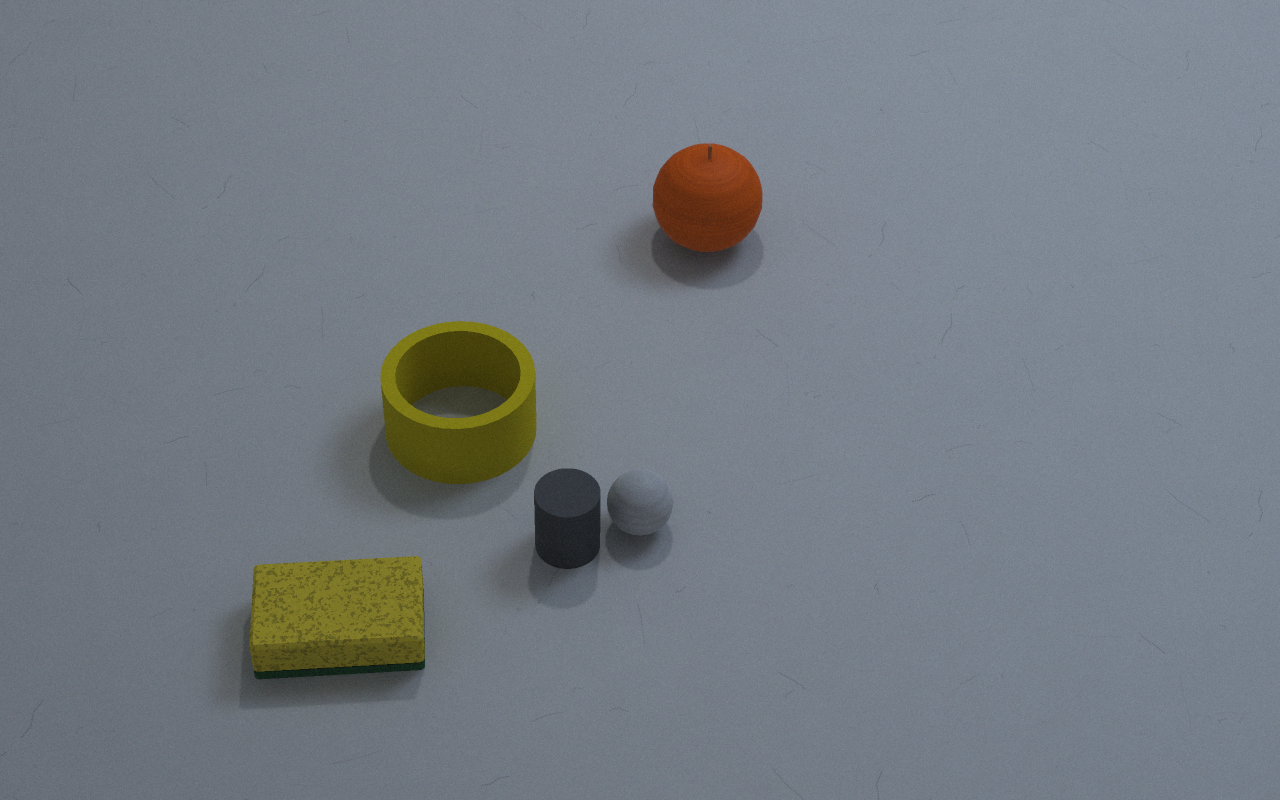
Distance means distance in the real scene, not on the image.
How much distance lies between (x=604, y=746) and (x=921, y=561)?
9.02 inches

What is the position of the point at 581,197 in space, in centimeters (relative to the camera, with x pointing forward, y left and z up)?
(146.7, 4.1, 14.2)

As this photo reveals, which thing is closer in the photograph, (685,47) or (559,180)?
(559,180)

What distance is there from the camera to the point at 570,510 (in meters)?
1.20

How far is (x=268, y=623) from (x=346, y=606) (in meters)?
0.04

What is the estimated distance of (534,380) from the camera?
49.91 inches

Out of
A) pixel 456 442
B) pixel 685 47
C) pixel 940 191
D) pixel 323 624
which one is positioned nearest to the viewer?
pixel 323 624

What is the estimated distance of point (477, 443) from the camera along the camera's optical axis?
1.25 metres

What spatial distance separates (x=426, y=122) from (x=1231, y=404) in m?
0.60

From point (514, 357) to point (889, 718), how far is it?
1.058 ft

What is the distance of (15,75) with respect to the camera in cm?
155.4

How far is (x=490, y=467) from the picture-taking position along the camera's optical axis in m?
1.27

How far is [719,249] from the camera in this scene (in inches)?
55.44

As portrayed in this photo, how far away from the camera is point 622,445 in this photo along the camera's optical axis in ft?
4.25

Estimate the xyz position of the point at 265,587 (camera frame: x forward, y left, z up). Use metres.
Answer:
(1.173, 0.210, -0.105)

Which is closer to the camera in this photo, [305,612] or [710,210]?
[305,612]

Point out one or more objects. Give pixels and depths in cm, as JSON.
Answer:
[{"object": "cylinder", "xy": [567, 518], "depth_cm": 119.4}]

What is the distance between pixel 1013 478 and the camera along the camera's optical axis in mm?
1284
